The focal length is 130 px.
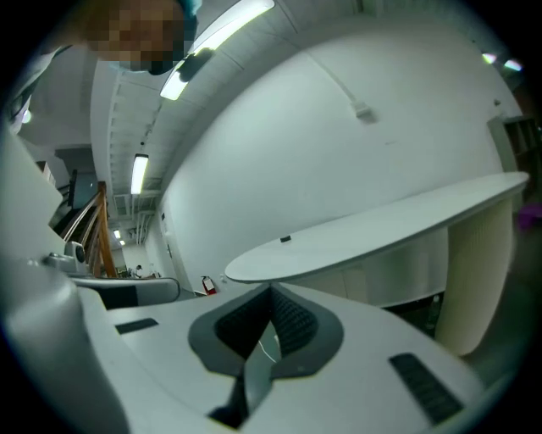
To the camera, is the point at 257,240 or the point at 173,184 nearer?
the point at 257,240

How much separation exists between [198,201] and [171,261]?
2273 millimetres

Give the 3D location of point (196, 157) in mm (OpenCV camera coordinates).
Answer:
(-966, -777, 1414)

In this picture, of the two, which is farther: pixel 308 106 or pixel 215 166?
pixel 215 166

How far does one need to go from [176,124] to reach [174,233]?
186.5 cm

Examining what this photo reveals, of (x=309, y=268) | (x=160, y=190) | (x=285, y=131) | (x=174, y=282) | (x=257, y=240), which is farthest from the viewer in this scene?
(x=160, y=190)

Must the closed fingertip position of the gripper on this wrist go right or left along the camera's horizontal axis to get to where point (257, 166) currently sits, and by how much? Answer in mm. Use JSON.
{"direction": "left", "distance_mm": 104}

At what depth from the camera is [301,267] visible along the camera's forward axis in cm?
22.9

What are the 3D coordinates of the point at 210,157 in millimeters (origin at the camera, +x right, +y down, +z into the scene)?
(-666, -662, 1247)

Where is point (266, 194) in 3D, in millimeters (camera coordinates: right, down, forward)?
(-37, -171, 931)

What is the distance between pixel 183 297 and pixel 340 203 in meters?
3.157

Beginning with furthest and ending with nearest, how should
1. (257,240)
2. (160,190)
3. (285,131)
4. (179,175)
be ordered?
(160,190)
(179,175)
(257,240)
(285,131)

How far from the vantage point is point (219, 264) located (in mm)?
1367

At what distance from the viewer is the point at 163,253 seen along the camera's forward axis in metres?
2.885

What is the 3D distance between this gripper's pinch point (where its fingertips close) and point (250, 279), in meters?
0.162

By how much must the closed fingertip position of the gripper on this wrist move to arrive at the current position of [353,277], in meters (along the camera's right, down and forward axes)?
(0.225, 0.106, 0.180)

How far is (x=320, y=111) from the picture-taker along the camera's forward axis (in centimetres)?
65.3

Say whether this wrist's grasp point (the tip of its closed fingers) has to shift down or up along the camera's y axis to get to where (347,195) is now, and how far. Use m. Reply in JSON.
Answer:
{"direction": "up", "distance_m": 0.179}

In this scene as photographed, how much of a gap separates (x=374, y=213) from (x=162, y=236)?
13.160ft

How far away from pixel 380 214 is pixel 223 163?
126.9 cm

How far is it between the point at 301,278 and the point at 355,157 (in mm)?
728

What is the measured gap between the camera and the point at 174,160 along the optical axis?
185.8cm

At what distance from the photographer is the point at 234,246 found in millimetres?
1183

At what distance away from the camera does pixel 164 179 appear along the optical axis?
220.2 cm

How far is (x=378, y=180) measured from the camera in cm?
55.6

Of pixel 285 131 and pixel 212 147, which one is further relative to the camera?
pixel 212 147

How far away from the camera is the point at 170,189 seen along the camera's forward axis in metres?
2.014
